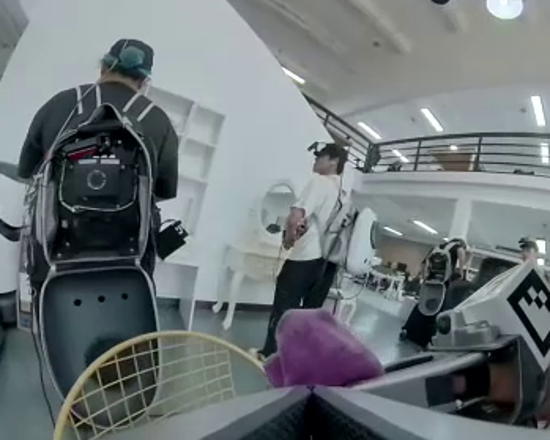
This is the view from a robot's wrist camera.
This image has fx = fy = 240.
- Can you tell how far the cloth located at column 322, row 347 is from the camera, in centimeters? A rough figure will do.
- 14 cm.
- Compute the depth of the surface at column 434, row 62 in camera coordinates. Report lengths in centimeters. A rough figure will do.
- 413 cm.
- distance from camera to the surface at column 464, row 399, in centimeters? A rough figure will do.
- 10 cm.
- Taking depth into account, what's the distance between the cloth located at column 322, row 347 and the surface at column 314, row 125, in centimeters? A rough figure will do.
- 302 cm.
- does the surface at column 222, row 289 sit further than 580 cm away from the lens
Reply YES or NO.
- NO.
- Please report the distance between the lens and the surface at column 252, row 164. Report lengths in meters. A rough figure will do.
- 2.49 m.
